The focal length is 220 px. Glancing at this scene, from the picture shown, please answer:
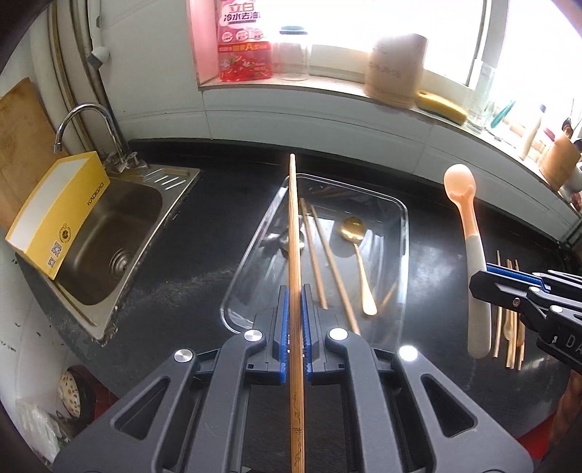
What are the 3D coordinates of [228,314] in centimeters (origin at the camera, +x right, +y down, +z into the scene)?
(-7.1, 8.9, 23.6)

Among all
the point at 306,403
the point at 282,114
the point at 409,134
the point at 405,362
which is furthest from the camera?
the point at 282,114

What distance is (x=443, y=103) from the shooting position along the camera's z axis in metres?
0.275

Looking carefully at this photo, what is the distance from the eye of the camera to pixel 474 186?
0.115 m

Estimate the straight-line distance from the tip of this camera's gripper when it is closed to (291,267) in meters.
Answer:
0.016

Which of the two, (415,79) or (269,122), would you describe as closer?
(415,79)

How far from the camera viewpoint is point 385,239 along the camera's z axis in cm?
35.1

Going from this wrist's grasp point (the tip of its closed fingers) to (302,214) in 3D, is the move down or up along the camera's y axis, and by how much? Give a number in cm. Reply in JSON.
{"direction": "up", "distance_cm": 7.1}

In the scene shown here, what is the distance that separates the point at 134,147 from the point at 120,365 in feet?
1.928

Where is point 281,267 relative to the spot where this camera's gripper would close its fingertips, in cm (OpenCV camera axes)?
(-1.4, 1.0, 18.7)

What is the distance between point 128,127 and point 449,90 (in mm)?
802

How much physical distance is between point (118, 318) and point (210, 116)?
42.9 cm

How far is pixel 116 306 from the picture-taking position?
264mm

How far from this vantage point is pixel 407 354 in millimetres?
63

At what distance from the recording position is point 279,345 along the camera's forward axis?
0.253 feet

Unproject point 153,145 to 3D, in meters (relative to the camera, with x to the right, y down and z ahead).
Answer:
(-0.377, -0.249, 0.491)

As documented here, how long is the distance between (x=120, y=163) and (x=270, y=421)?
58.9 cm

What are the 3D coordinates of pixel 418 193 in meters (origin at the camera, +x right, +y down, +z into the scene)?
(0.266, -0.091, 0.410)

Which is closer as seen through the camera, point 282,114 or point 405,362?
point 405,362

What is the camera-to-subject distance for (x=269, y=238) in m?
0.319

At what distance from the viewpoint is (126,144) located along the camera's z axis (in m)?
0.513

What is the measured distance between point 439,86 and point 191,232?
53.7 cm

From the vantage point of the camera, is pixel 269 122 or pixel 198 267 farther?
pixel 269 122

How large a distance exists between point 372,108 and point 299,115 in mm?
135

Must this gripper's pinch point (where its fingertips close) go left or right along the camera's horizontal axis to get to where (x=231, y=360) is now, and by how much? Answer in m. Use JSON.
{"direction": "left", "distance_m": 0.020}

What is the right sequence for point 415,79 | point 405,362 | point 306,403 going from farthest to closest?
point 415,79
point 306,403
point 405,362

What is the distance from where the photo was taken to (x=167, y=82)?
0.344 metres
